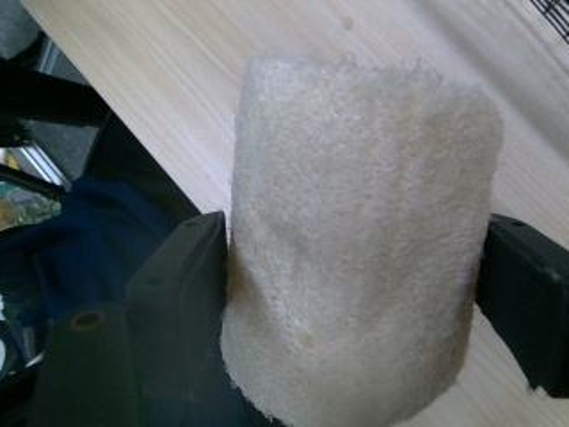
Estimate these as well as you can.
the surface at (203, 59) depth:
24.4 centimetres
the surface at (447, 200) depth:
7.2 centimetres
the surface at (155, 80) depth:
26.5 centimetres
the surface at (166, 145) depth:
27.0 centimetres
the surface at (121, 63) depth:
27.6 centimetres
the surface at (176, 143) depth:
26.6 centimetres
